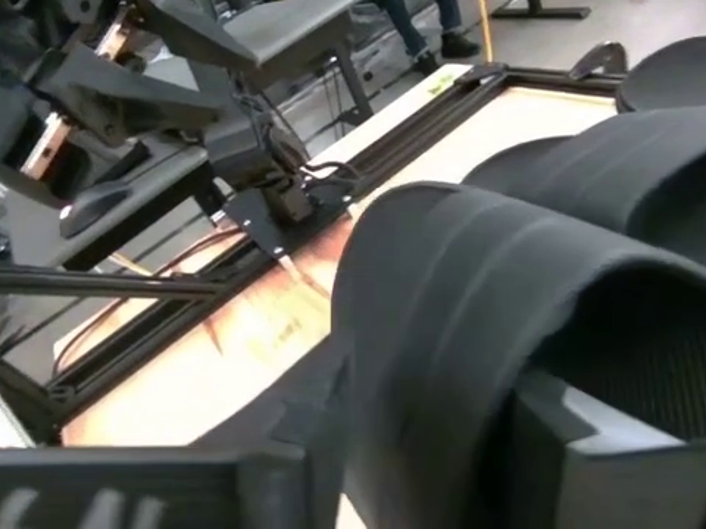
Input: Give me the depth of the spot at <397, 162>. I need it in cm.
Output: 65.3 cm
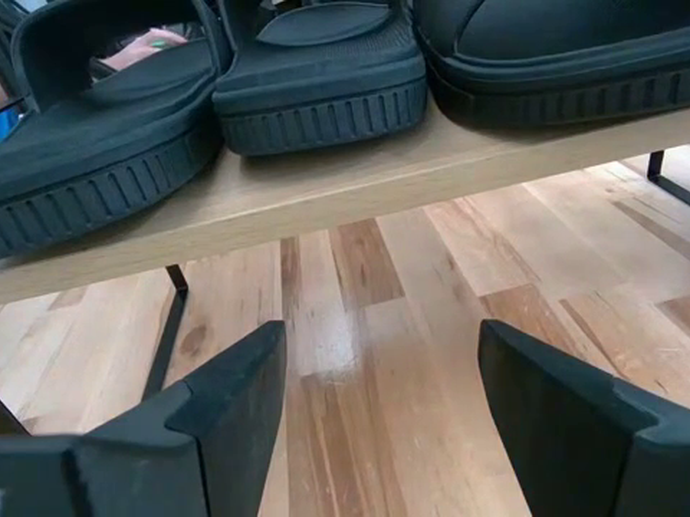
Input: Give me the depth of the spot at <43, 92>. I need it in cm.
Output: 21.8 cm
